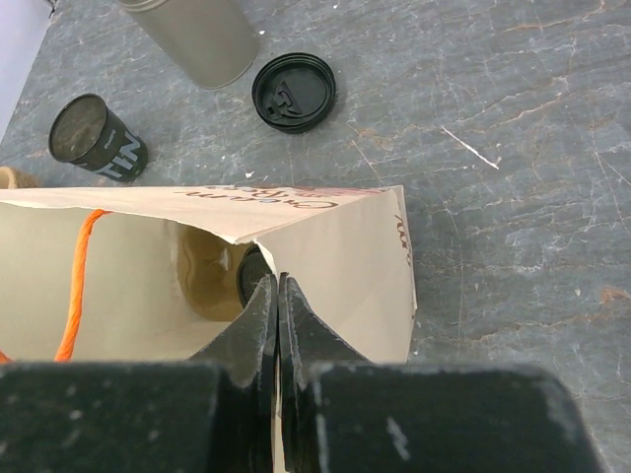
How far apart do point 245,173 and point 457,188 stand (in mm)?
229

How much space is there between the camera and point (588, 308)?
341 millimetres

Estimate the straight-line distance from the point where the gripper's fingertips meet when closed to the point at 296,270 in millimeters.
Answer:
11

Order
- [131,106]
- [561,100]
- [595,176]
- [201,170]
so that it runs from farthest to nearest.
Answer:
[131,106] → [201,170] → [561,100] → [595,176]

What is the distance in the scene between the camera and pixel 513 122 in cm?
40.5

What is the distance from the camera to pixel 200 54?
494 mm

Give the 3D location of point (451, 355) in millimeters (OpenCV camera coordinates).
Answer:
(111, 98, 360)

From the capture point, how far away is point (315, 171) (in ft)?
1.497

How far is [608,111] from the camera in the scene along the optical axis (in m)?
0.381

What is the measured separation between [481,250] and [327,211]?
0.768 ft

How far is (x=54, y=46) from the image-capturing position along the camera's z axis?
70.6 centimetres

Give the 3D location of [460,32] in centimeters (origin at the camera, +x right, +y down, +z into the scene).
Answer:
(15.0, -21.2, 45.1)

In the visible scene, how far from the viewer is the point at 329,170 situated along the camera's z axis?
1.482 ft

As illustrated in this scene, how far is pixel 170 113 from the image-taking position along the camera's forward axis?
0.558 meters

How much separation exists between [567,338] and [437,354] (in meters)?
0.097

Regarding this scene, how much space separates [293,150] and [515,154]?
0.220 m

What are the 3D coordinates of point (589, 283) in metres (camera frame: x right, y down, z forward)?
(0.212, 0.037, 0.346)

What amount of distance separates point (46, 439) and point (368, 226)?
0.216 m

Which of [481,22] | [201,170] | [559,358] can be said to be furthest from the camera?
[201,170]

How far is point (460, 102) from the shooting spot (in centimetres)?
42.7

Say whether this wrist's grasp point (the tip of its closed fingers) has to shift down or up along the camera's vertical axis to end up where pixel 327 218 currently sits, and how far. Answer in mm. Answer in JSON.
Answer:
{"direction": "up", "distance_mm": 25}

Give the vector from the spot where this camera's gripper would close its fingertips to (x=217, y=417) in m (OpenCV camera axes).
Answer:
(0.005, -0.002, -0.114)

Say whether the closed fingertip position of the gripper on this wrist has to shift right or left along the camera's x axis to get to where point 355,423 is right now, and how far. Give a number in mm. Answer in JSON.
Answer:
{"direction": "right", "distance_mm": 16}

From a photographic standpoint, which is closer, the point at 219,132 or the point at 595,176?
the point at 595,176

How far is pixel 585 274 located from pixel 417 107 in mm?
214

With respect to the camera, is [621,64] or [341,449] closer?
[341,449]

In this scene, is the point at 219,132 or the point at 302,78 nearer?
the point at 302,78
